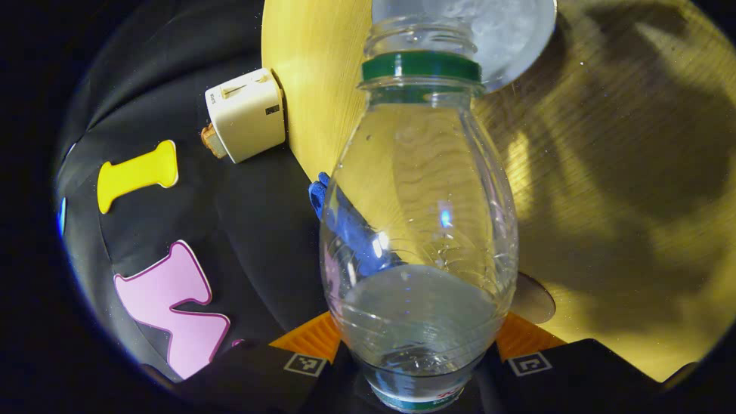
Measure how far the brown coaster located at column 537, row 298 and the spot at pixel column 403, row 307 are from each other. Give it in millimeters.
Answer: My estimate is 175 millimeters.
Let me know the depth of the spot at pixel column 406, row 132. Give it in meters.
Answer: Around 0.068 meters.
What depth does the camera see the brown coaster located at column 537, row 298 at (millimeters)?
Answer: It's 164 millimeters away.
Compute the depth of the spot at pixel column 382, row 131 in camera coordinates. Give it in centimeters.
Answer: It's about 7.1 centimeters away.
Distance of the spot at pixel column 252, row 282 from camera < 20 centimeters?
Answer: no
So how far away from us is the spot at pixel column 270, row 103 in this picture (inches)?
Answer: About 17.2 inches from the camera.
